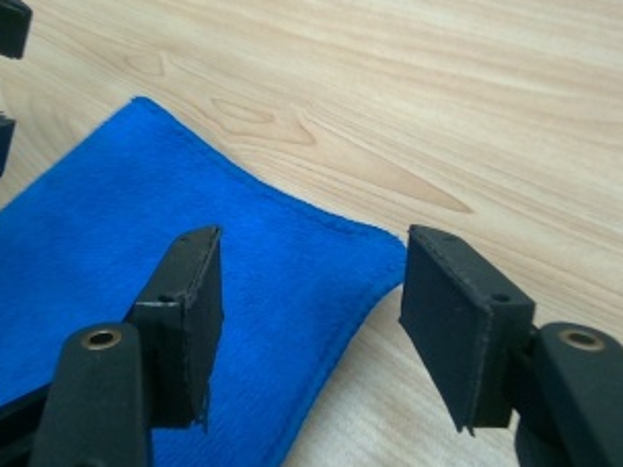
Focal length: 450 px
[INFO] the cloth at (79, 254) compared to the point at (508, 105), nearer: the cloth at (79, 254)
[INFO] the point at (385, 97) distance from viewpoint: 21.5 centimetres
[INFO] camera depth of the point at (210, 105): 21.9 centimetres
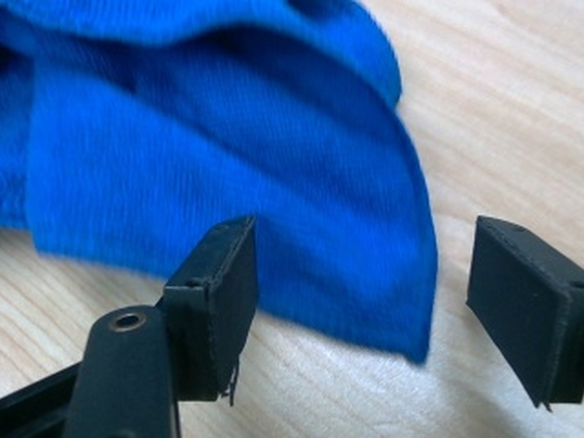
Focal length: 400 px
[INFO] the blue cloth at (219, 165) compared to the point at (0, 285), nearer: the blue cloth at (219, 165)
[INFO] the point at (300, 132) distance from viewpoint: 11.6 centimetres
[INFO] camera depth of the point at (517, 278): 7.2 centimetres
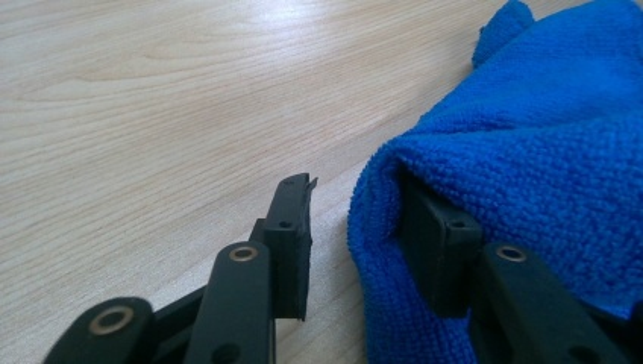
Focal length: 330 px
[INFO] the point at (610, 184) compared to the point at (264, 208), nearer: the point at (610, 184)
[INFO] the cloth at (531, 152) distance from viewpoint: 8.2 centimetres
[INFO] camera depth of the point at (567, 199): 9.1 centimetres
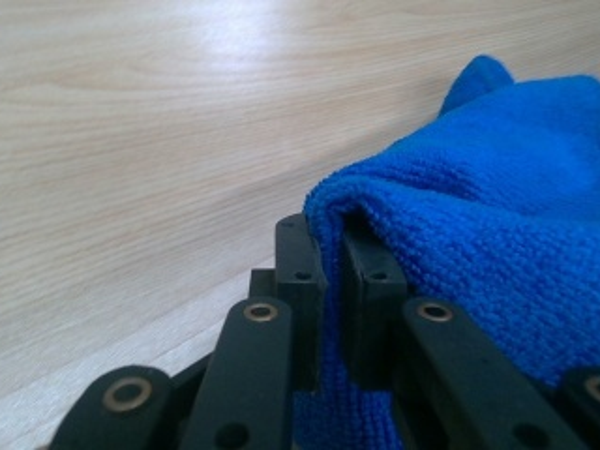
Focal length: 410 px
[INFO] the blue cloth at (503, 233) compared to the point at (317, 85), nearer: the blue cloth at (503, 233)
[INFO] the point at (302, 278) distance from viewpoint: 8.0 centimetres
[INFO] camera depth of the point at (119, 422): 5.0 centimetres
